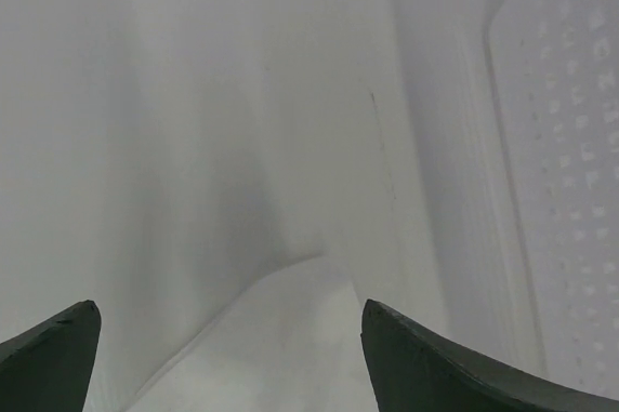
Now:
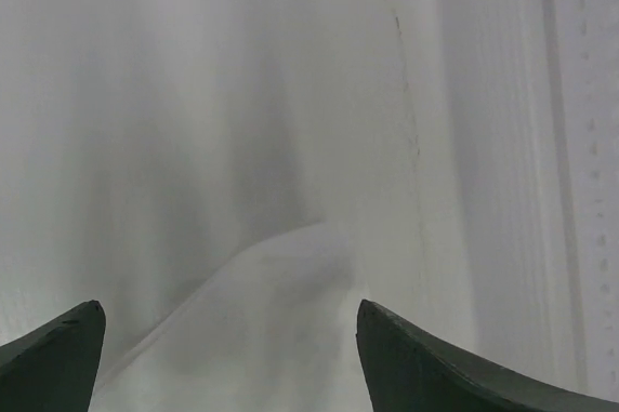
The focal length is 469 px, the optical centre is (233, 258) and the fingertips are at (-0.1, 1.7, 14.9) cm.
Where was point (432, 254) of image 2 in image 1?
[413, 280]
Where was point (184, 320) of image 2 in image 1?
[211, 336]
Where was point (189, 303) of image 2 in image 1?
[215, 322]
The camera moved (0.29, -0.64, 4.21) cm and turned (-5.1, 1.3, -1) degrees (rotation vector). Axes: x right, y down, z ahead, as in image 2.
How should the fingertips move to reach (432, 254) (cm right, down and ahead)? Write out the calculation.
Same point in image 1: (413, 280)
Lens distortion: small
Corrected for the turn = (413, 280) rotated by (5.1, -1.3, 1) degrees = (401, 241)
Parallax in x = 401 - 432 = -31 px
Pixels from centre = 401 - 233 = 168 px
Depth = (focal length × move right - pixels from centre × move ahead) / parallax = (469 × 0.29 - 168 × 4.21) / (-31) = (136.01 - 707.28) / (-31) = -571.27 / (-31) = 18.4 cm
Right of the camera = (x - centre x) × depth / focal length = (432 - 233) × 18.4 / 469 = 7.8 cm
Down from the camera = (y - centre y) × depth / focal length = (254 - 258) × 18.4 / 469 = -0.2 cm
From the fingertips = (right, down, depth) - fingertips = (7.8, -0.2, 18.4) - (-0.1, 1.7, 14.9) = (7.9, -1.9, 3.5) cm
Between the fingers? no
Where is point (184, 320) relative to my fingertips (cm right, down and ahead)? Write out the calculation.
Same point in image 1: (211, 336)
Lens distortion: small
Corrected for the turn = (211, 336) rotated by (5.1, -1.3, 1) degrees = (200, 293)
Parallax in y = 293 - 320 = -27 px
Pixels from centre = 293 - 258 = 35 px
Depth = (focal length × move down - pixels from centre × move ahead) / parallax = (469 × (-0.64) - 35 × 4.21) / (-27) = (-300.16 - 147.35) / (-27) = -447.51 / (-27) = 16.6 cm
Right of the camera = (x - centre x) × depth / focal length = (184 - 233) × 16.6 / 469 = -1.7 cm
Down from the camera = (y - centre y) × depth / focal length = (320 - 258) × 16.6 / 469 = 2.2 cm
From the fingertips = (right, down, depth) - fingertips = (-1.7, 2.2, 16.6) - (-0.1, 1.7, 14.9) = (-1.6, 0.5, 1.7) cm
Between the fingers? maybe
